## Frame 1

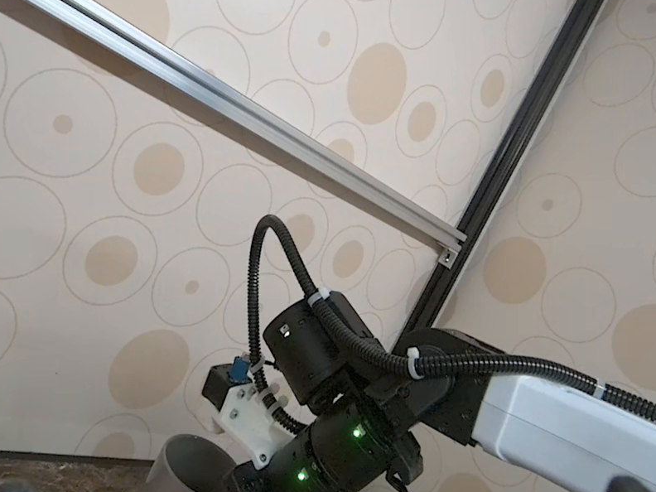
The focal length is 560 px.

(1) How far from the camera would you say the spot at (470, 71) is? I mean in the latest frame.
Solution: roughly 33.2 inches
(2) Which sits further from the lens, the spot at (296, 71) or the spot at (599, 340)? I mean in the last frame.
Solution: the spot at (599, 340)
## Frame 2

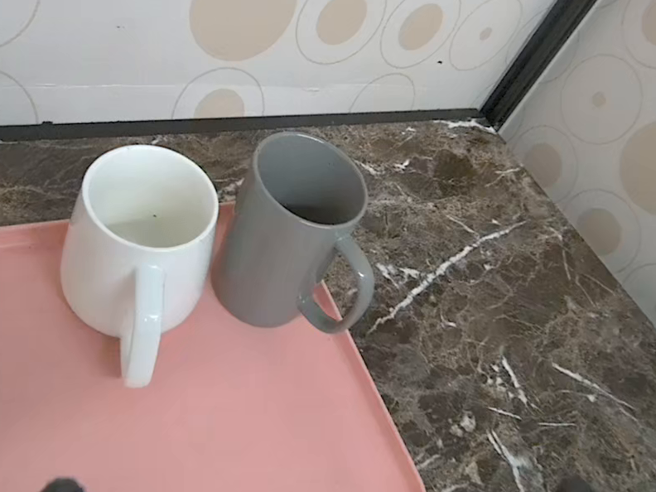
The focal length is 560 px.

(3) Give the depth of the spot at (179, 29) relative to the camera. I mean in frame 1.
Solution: roughly 22.0 inches
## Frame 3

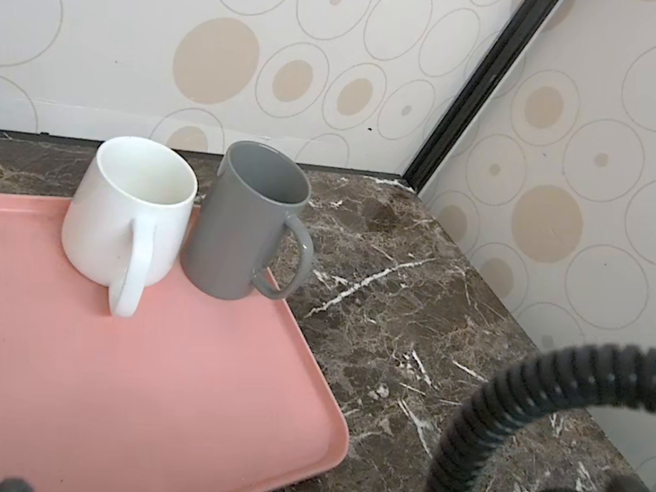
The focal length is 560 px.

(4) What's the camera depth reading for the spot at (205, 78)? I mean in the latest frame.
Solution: roughly 24.6 inches
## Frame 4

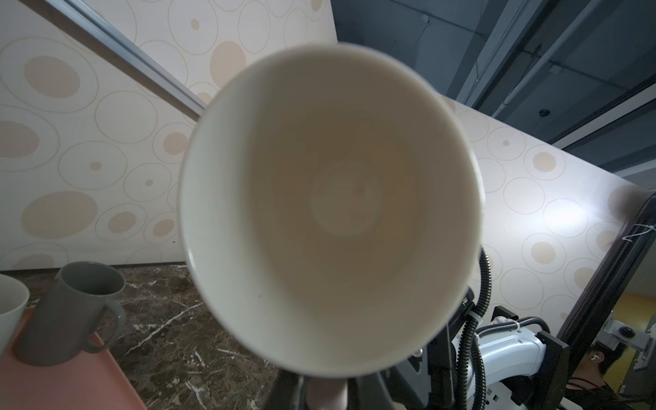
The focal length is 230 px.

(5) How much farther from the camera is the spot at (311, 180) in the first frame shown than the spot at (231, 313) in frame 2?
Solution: 13.5 inches
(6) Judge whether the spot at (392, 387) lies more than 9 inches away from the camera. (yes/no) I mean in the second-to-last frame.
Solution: yes
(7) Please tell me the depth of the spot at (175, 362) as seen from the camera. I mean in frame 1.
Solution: roughly 29.0 inches
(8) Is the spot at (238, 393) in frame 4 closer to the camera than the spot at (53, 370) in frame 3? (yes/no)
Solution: no
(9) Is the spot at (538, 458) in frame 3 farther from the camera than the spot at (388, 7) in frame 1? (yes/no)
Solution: no
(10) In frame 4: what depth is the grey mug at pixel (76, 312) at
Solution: roughly 12.6 inches
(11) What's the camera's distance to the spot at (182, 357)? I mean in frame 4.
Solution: roughly 18.4 inches
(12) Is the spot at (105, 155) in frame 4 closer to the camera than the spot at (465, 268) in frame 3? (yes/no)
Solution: yes
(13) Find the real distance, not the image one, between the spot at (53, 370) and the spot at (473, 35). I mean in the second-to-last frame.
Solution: roughly 26.8 inches
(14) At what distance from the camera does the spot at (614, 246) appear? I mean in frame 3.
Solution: roughly 29.3 inches
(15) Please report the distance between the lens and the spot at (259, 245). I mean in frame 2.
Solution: roughly 14.0 inches
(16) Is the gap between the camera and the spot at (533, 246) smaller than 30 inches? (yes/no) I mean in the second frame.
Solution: yes
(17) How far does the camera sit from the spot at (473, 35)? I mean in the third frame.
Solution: roughly 31.3 inches
